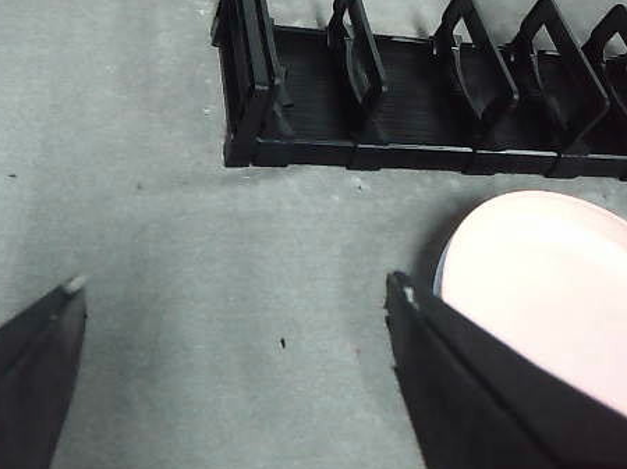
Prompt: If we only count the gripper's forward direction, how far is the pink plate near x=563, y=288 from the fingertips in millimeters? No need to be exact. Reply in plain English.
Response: About 234 mm along the axis.

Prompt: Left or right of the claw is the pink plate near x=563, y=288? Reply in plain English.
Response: Right, that's it.

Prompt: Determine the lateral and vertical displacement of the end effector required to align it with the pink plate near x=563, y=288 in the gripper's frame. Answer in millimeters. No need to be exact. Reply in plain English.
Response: Move 202 mm right and 153 mm down.

